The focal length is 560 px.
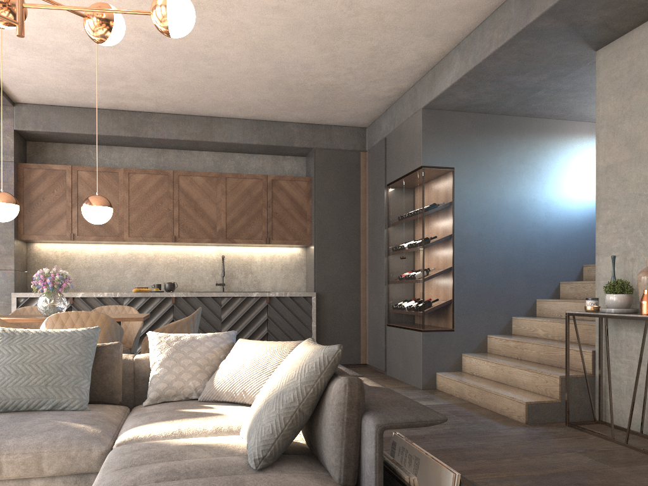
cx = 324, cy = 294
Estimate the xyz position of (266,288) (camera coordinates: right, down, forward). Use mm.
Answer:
(-759, -78, 7323)

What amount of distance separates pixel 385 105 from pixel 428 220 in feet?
5.43

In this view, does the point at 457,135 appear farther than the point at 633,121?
Yes

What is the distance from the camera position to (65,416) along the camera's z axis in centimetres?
263

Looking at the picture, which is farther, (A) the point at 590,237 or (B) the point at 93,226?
(B) the point at 93,226

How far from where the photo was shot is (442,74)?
5.03 metres

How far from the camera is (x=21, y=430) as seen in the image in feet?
7.83

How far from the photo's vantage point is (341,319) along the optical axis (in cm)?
704

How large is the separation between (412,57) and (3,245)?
4.74 meters

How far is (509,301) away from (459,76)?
2279mm

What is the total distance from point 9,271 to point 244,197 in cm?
276

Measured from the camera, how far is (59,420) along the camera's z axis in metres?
2.54

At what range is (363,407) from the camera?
5.96ft

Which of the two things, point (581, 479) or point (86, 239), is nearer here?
point (581, 479)

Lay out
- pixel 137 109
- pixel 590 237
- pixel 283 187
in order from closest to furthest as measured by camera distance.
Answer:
pixel 590 237
pixel 137 109
pixel 283 187

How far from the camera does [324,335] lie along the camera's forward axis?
699 centimetres

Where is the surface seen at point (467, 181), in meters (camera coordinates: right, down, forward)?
(1.43, -1.13, 5.58)

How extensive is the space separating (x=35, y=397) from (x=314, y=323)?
4348 millimetres

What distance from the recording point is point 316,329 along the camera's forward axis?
22.8ft

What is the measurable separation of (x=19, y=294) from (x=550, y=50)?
567 cm

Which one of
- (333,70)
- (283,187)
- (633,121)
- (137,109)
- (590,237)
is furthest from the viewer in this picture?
(283,187)

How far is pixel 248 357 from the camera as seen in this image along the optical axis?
9.75 feet

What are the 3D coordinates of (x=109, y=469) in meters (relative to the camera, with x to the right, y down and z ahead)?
(-0.75, 0.61, 1.96)
